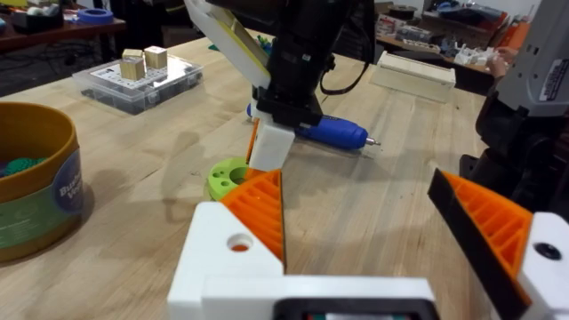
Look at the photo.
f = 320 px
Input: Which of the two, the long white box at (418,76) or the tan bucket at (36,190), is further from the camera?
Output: the long white box
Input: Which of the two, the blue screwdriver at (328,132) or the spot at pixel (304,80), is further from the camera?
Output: the blue screwdriver at (328,132)
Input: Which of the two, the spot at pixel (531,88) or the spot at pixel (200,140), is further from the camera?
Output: the spot at pixel (200,140)
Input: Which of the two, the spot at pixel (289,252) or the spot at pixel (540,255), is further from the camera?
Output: the spot at pixel (289,252)
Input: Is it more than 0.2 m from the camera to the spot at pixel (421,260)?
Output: yes
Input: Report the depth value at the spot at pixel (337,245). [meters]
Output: ~0.366 m
